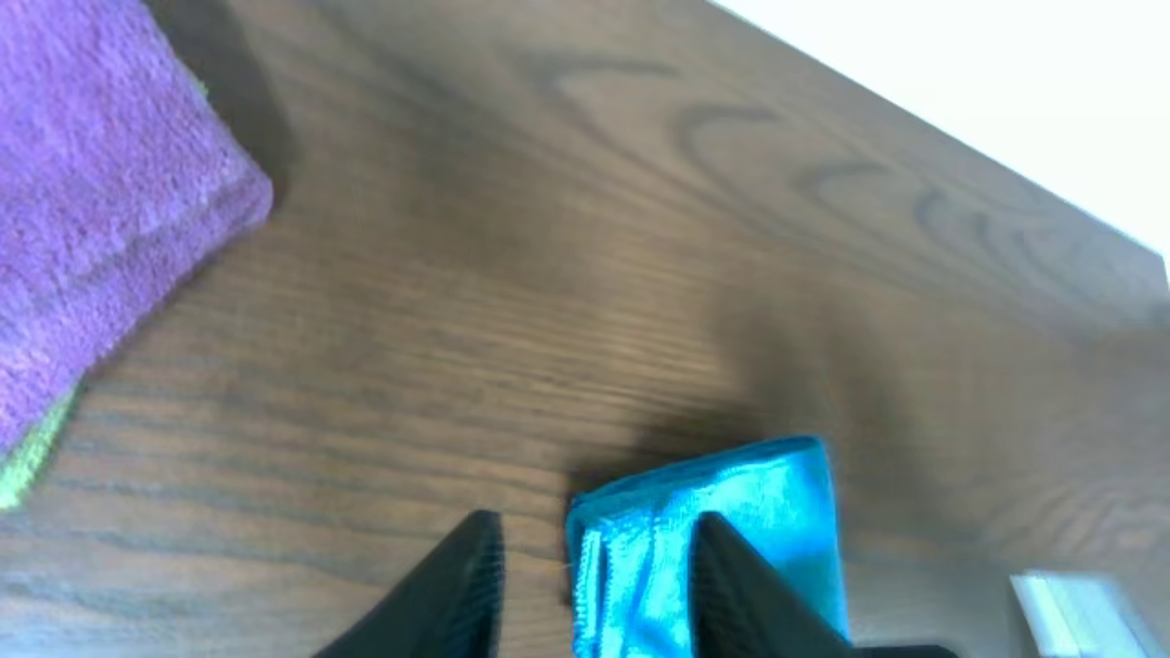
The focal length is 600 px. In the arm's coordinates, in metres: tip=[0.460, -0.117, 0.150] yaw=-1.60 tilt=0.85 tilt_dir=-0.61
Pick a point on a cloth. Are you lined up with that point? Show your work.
Cloth: at (761, 483)
Where the gripper would land, going straight down: (365, 493)
Offset right in the image ≈ 0.161 m
Offset up in the image ≈ 0.005 m
Image right, in the arm's axes = (cos(yaw), sin(yaw)) = (cos(-1.60), sin(-1.60)) = (-0.029, -1.000)
Image up, in the arm's axes = (-sin(yaw), cos(yaw)) = (1.000, -0.029)
Move = offset right × image right + offset up × image up = 0.161 × (-0.029, -1.000) + 0.005 × (1.000, -0.029) = (0.000, -0.161) m
Goal = tip + move = (0.460, -0.117) + (0.000, -0.161) = (0.460, -0.278) m
Length of the move = √(0.000² + (-0.161)²) = 0.161 m
Lined up (within 0.02 m)? 0.161 ≥ 0.02, so no
